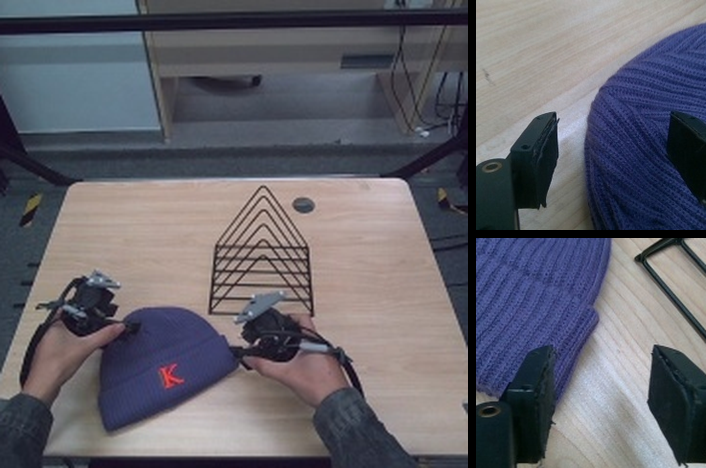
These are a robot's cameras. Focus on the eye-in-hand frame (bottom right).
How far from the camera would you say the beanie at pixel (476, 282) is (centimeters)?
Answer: Looks like 13.8 centimeters.
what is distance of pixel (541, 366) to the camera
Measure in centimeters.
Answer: I'd estimate 8.5 centimeters.
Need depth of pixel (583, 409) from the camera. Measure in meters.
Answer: It's about 0.140 meters away.
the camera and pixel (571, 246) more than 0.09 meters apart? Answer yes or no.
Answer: Yes.
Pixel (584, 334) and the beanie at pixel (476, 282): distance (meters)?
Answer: Estimated: 0.065 meters.
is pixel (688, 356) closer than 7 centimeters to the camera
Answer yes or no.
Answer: No.
